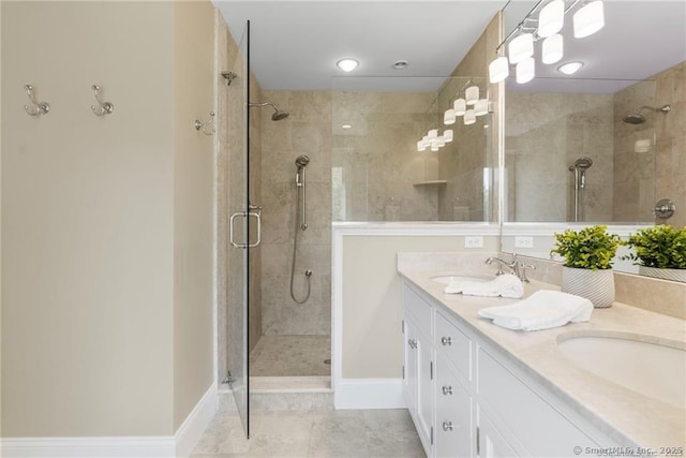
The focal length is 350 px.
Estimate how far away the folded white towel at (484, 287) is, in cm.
143.9
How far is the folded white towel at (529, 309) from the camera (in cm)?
101.9
